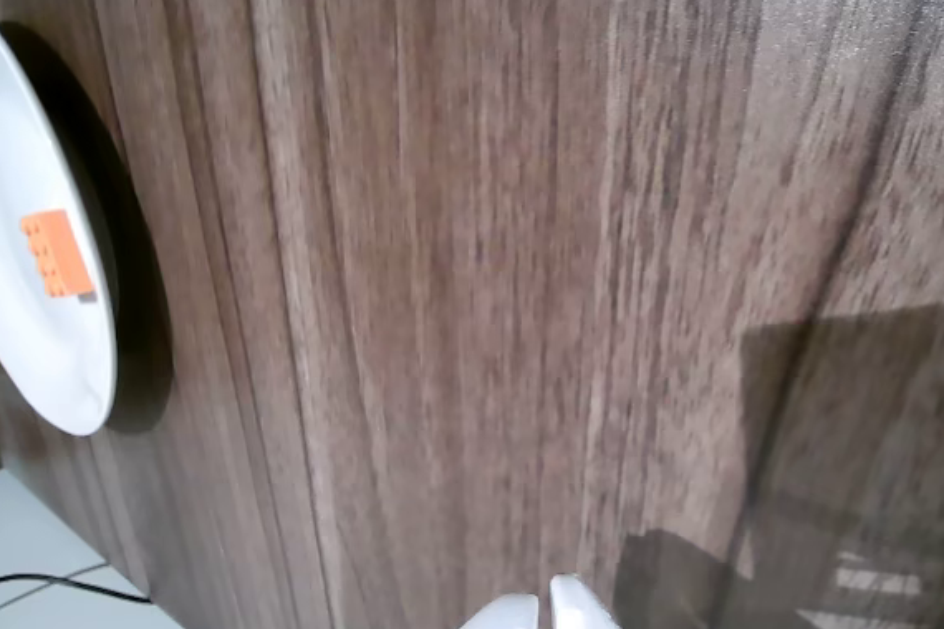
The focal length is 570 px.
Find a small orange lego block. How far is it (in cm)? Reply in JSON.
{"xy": [57, 255], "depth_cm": 24.0}
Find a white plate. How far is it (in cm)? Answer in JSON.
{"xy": [77, 376], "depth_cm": 28.8}
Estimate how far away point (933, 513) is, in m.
0.097
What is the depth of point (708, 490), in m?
0.121
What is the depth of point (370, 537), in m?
0.204
